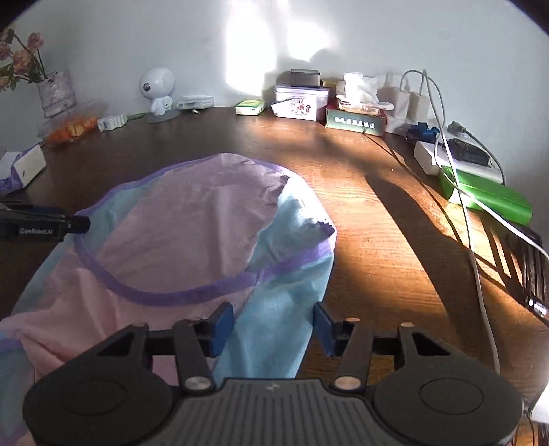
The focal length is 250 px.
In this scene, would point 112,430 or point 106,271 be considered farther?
point 106,271

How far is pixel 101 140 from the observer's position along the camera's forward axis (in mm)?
456

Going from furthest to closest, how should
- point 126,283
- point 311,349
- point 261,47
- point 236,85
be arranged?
point 236,85 → point 261,47 → point 126,283 → point 311,349

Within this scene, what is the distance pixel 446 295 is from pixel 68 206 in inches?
17.96

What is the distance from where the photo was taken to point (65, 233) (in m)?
0.18

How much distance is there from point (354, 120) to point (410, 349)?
16.29 inches

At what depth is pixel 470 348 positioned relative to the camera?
0.451ft

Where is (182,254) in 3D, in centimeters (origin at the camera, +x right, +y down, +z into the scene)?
(-7.7, 0.4, 20.8)

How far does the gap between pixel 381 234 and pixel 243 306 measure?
5.50 inches

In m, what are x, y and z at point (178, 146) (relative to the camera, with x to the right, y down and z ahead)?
(-0.152, -0.165, 0.368)

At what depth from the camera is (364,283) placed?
0.603 feet

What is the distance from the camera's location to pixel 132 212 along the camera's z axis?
252 millimetres

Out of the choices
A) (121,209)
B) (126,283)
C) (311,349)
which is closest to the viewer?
(311,349)

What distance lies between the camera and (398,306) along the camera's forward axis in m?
0.17

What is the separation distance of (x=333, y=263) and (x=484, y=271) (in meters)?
0.16

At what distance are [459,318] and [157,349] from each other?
20.2cm

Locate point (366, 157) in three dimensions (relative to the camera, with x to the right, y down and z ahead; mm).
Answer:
(131, -129, 326)

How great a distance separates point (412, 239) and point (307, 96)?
335 millimetres

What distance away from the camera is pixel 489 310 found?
156 mm

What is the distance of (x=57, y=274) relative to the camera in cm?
18.5

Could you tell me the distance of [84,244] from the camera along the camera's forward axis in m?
0.21

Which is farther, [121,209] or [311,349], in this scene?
[121,209]

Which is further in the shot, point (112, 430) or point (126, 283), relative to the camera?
point (126, 283)
